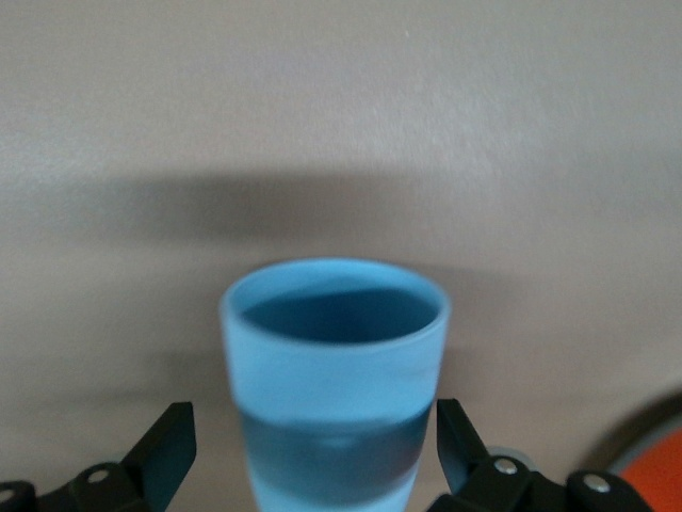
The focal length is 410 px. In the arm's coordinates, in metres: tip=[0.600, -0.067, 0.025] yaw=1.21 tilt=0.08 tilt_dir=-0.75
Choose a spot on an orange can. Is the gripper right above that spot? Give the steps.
Orange can: at (651, 481)
Spot straight below the gripper: (316, 407)
Gap right in the picture ~ 0.140 m
Gap up in the picture ~ -0.036 m
Picture right, in the arm's axes = (cos(yaw), sin(yaw)) = (cos(1.21), sin(1.21)) = (0.353, 0.936)
Picture up, in the arm's axes = (-sin(yaw), cos(yaw)) = (-0.936, 0.353)
Move = gap right * picture right + gap up * picture up = 0.140 * (0.353, 0.936) + (-0.036) * (-0.936, 0.353) = (0.083, 0.118) m
Target = tip + move = (0.600, -0.067) + (0.083, 0.118) = (0.683, 0.051) m
Distance to move = sqrt(0.083**2 + 0.118**2) = 0.144 m
Lined up (within 0.02 m)? 0.144 >= 0.02, so no
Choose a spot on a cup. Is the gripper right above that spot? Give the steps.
Cup: at (336, 357)
Spot straight below the gripper: (316, 407)
Gap right in the picture ~ 0.010 m
Gap up in the picture ~ 0.040 m
Picture right, in the arm's axes = (cos(yaw), sin(yaw)) = (cos(1.21), sin(1.21)) = (0.353, 0.936)
Picture up, in the arm's axes = (-sin(yaw), cos(yaw)) = (-0.936, 0.353)
Move = gap right * picture right + gap up * picture up = 0.010 * (0.353, 0.936) + 0.040 * (-0.936, 0.353) = (-0.034, 0.023) m
Target = tip + move = (0.600, -0.067) + (-0.034, 0.023) = (0.566, -0.044) m
Distance to move = sqrt((-0.034)**2 + 0.023**2) = 0.041 m
Lined up (within 0.02 m)? 0.041 >= 0.02, so no
